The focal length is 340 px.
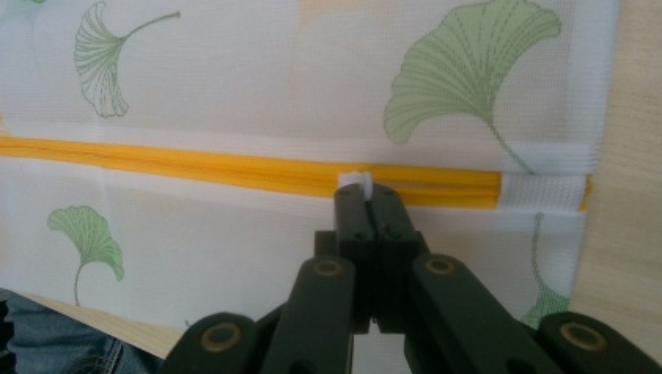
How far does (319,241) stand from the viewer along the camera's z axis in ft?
0.284

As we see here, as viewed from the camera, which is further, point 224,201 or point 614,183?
point 224,201

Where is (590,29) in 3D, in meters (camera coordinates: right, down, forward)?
(0.074, -0.045, 0.096)

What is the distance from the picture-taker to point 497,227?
0.374ft

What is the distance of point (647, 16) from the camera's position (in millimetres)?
92

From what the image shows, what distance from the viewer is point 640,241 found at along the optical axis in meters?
0.102

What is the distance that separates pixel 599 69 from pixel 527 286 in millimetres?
70

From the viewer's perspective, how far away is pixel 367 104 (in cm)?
12.1

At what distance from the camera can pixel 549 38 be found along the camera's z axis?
0.326 feet

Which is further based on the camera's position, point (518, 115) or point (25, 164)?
point (25, 164)

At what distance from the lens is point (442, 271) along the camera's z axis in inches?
2.68

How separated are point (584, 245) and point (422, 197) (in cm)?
5.4

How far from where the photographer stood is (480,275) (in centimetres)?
11.9

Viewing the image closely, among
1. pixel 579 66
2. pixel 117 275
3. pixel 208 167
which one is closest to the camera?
pixel 579 66

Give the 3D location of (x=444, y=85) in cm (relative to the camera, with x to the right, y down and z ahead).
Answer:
(3.7, -3.3, 11.1)

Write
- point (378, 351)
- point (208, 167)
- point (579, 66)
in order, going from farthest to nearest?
point (208, 167) → point (378, 351) → point (579, 66)

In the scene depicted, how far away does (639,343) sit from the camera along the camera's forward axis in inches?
4.24

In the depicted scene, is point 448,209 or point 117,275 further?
point 117,275

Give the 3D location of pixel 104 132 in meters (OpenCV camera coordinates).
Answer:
(-0.111, -0.027, 0.167)

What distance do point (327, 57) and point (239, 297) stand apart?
4.29 inches

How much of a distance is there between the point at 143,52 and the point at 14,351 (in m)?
0.311

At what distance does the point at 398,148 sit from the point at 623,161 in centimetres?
6.6

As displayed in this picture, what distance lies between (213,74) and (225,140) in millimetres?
27
